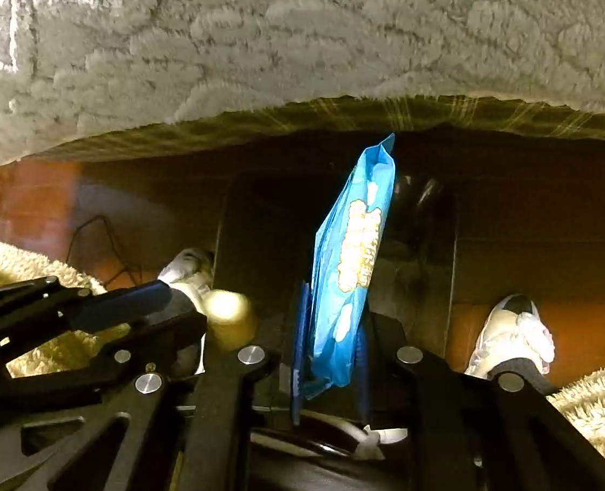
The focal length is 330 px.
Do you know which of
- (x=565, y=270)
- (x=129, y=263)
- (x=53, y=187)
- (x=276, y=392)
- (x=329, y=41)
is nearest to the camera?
(x=276, y=392)

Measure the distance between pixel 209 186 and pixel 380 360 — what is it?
1.873ft

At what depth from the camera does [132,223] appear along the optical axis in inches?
25.61

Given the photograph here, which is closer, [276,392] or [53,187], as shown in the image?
[276,392]

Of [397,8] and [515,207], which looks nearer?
[397,8]

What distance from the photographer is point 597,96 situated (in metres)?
0.10

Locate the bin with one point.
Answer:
(265,234)

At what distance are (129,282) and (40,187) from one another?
0.59 m

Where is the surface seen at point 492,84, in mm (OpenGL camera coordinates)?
(86, 72, -121)

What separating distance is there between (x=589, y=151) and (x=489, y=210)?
0.735ft

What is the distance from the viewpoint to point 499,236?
0.42m

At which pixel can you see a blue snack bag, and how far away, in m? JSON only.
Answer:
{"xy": [352, 261], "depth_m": 0.099}

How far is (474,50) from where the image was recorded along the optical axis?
0.338ft

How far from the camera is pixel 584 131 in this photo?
15.1 centimetres

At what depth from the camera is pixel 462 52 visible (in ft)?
0.35

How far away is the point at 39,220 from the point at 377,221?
111.9cm

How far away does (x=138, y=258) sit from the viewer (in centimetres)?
63.7

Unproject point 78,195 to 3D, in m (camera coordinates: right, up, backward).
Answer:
(-0.604, 0.116, -0.741)

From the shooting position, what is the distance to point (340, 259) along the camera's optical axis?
3.95 inches

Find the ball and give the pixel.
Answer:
[227, 310]
